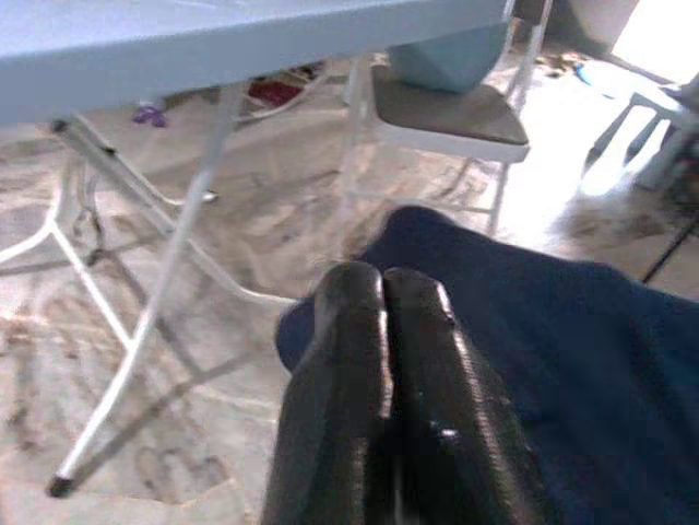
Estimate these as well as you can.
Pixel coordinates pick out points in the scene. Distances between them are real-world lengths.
Query: how far away is pixel [33, 422] from pixel [463, 89]
Result: approx. 43.9 in
Query: distance camera pixel [463, 89]
Result: approx. 42.4 in
Query: depth from camera for pixel [61, 383]
Result: approx. 31.9 in
Query: Tell me how far it is between pixel [493, 388] and pixel [61, 383].
Result: approx. 37.6 in
Query: What's the camera depth reading for pixel [33, 422]?
Result: approx. 29.9 in
